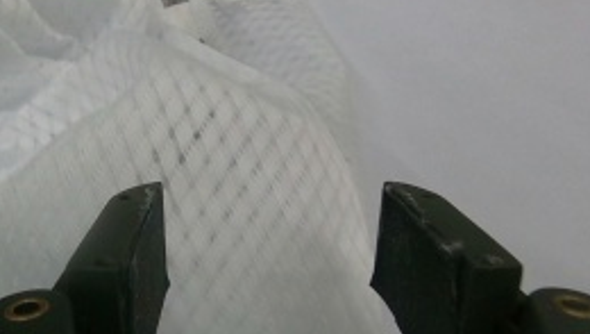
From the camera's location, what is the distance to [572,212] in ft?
0.66

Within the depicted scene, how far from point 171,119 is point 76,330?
0.263 feet

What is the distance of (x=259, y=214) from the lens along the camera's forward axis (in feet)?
0.44

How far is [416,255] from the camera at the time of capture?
88 millimetres

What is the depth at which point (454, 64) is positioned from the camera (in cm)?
24.6

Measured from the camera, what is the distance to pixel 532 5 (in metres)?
0.26

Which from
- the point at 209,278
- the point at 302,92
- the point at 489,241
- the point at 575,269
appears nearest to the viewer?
the point at 489,241

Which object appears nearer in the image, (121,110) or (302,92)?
(121,110)

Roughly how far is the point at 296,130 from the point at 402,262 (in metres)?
0.07

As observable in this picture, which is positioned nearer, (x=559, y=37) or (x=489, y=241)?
(x=489, y=241)

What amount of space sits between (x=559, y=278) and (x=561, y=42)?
120 millimetres

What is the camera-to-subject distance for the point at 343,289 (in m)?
0.14

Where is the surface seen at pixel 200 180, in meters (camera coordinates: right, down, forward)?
(-0.025, 0.004, 0.128)

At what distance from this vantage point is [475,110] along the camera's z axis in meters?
0.23

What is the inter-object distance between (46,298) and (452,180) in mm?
177

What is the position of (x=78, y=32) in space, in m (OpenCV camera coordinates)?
(-0.080, -0.049, 0.179)

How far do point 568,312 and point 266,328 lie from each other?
0.282ft

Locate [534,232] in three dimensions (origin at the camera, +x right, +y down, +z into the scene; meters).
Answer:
(0.091, 0.026, 0.198)

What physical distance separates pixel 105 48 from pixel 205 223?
7.5cm

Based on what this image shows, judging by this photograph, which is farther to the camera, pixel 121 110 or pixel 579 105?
pixel 579 105

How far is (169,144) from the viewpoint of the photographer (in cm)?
13.0

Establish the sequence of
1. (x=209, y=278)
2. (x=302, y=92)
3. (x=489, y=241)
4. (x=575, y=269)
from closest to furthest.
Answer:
(x=489, y=241), (x=209, y=278), (x=575, y=269), (x=302, y=92)

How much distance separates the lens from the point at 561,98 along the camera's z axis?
23.1cm
